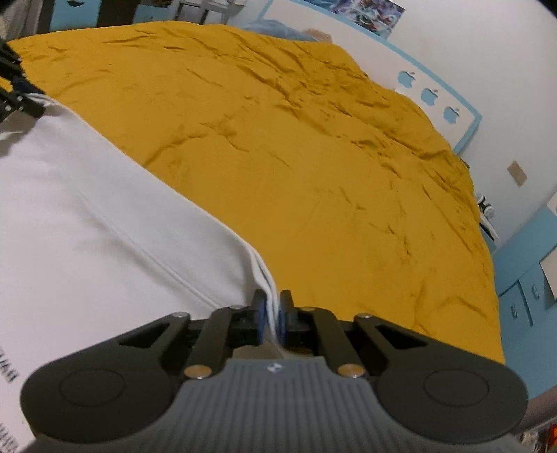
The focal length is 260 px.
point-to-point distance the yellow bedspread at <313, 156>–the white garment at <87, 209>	336mm
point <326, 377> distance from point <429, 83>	1668mm
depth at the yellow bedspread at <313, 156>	400mm
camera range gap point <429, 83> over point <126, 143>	893mm
